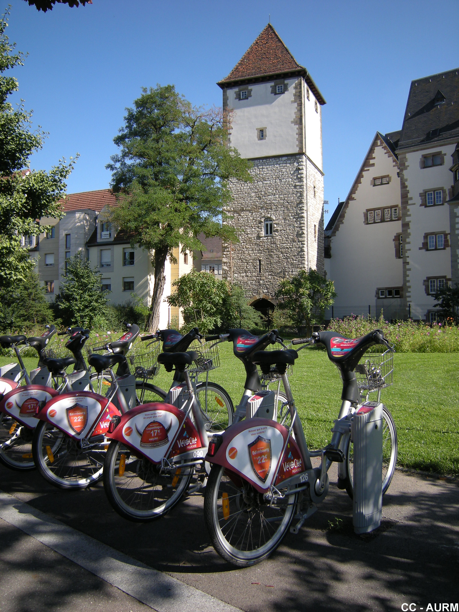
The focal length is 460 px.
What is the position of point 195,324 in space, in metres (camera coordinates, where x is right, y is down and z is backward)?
(-1.85, 1.01, -24.75)

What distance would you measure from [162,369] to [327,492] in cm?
946

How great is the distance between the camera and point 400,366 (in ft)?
38.6

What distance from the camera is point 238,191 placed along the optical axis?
33219 mm

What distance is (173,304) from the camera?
27000 millimetres

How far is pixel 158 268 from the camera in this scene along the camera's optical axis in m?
30.0

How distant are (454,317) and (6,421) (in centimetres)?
2087

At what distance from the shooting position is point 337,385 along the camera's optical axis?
905 cm

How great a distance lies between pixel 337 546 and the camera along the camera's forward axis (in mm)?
3084

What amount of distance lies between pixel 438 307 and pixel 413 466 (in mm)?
25970

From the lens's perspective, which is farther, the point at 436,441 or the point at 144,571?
the point at 436,441

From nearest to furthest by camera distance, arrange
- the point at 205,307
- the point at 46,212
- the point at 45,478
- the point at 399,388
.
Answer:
the point at 45,478, the point at 399,388, the point at 46,212, the point at 205,307

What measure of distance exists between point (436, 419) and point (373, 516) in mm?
3333

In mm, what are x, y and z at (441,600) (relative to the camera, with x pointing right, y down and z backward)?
(1137, 1584, -2477)

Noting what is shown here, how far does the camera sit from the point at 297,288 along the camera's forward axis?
28.1 metres

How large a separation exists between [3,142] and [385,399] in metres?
15.8

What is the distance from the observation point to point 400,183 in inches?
1222

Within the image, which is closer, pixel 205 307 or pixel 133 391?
pixel 133 391

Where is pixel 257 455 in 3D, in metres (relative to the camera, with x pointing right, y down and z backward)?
(0.18, 0.94, -2.89)

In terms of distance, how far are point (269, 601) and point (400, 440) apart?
3.21 metres

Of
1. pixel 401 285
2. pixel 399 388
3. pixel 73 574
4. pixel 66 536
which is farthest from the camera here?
pixel 401 285

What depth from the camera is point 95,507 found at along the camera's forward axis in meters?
3.95

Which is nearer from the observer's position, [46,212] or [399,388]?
[399,388]
